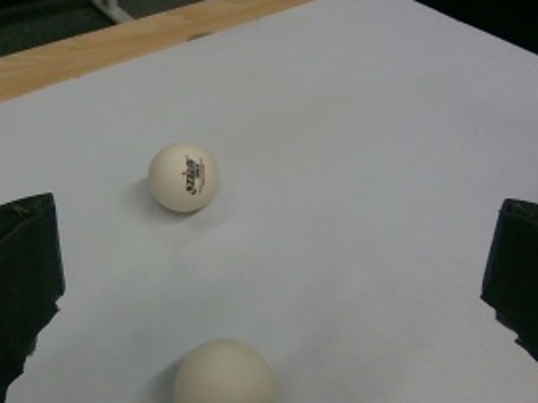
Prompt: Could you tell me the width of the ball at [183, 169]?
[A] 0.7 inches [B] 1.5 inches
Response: B

